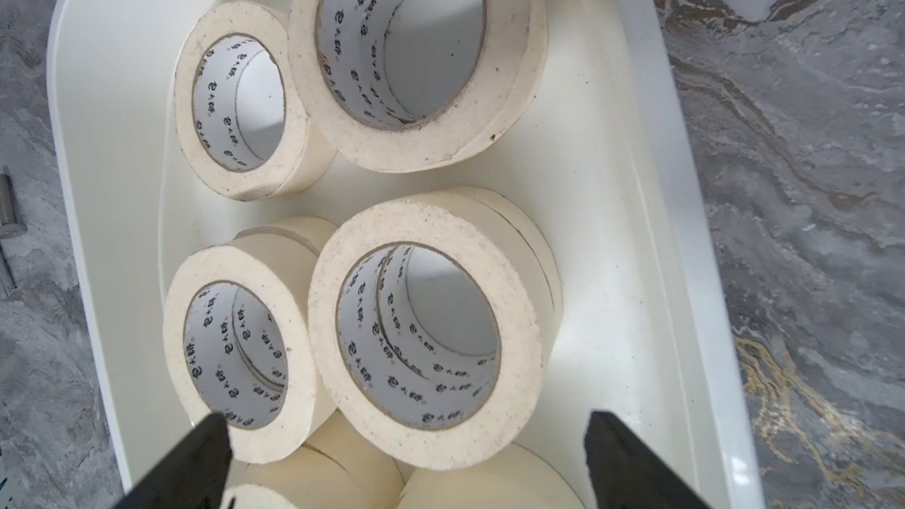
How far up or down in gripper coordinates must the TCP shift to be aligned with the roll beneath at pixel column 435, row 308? down 3.7 inches
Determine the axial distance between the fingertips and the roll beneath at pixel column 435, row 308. 5.9 inches
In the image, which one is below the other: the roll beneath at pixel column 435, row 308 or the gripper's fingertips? the gripper's fingertips
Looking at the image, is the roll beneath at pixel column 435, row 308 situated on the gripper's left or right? right
